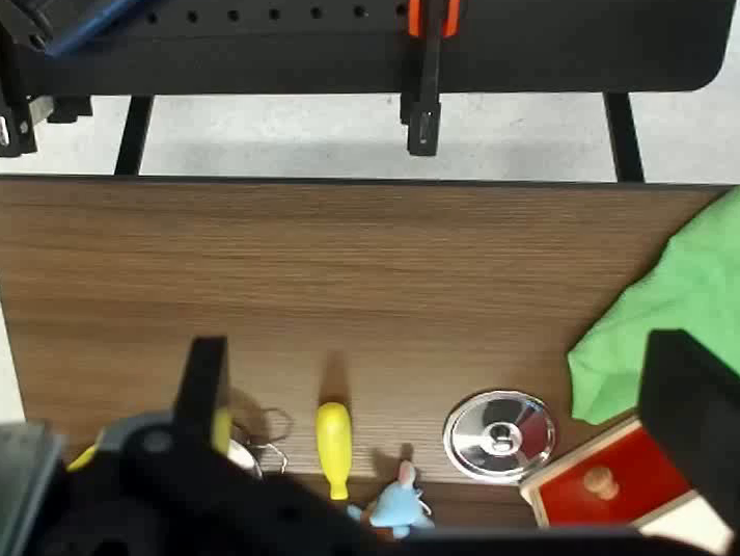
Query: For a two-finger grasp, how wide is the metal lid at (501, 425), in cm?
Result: 10 cm
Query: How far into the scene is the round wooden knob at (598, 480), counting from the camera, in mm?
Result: 641 mm
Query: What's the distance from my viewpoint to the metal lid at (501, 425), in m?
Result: 0.66 m
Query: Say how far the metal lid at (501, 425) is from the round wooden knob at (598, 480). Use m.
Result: 0.09 m
